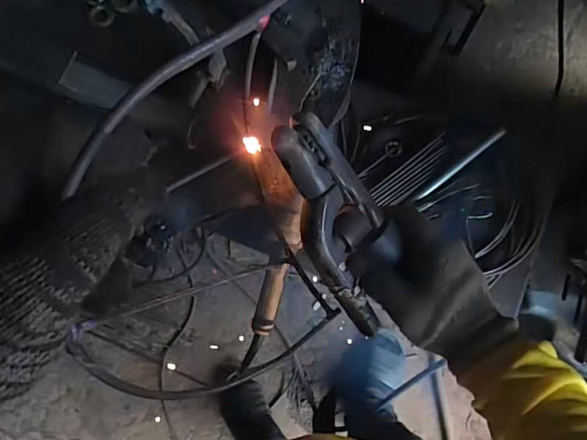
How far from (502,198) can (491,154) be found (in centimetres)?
7.0

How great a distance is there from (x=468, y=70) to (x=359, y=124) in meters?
0.73

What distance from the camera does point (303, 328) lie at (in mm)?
1216

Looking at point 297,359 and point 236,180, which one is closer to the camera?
point 236,180

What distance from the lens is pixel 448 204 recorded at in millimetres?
692

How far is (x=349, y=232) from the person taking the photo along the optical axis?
36.0 centimetres

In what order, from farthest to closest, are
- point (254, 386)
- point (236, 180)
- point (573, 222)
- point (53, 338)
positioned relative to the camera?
point (254, 386) → point (573, 222) → point (236, 180) → point (53, 338)

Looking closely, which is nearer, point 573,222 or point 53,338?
point 53,338

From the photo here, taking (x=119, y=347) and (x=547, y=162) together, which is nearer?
(x=547, y=162)

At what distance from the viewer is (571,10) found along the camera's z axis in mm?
1280

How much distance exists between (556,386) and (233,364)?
3.221 ft

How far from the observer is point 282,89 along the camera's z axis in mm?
434

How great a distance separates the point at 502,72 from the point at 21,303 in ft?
4.49

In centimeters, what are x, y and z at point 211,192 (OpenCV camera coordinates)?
(-6.8, -2.3, 40.2)

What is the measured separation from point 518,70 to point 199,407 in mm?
1273

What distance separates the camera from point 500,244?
0.68 m

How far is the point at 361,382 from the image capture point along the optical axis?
1.16 metres

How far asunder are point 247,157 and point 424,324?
189 mm

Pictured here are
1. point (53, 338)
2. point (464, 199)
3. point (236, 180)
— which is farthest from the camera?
point (464, 199)

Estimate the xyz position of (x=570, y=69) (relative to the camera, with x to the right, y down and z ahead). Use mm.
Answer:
(792, -432, 1296)

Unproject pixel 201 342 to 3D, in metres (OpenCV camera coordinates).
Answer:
(-0.233, 0.312, 1.227)

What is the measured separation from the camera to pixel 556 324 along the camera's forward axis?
768 millimetres

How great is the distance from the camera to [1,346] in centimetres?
18.2
